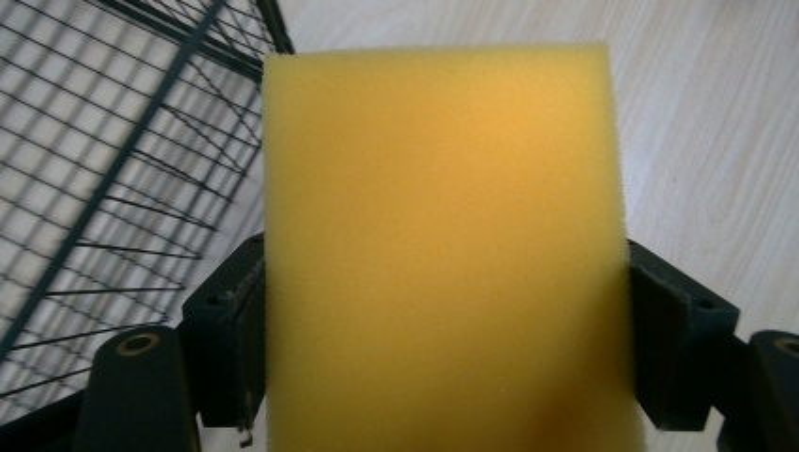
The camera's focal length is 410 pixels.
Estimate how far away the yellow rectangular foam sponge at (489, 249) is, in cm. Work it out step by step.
Actual size ≈ 6.8 cm
Edges: (266, 252), (624, 248)
Apparent size = √((624 - 266)² + (252 - 248)²) = 358 px
Distance = focal length · actual size / apparent size = 410 · 6.8 / 358 = 7.8 cm
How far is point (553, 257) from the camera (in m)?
0.075
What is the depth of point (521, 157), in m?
0.076
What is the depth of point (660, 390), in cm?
7.0
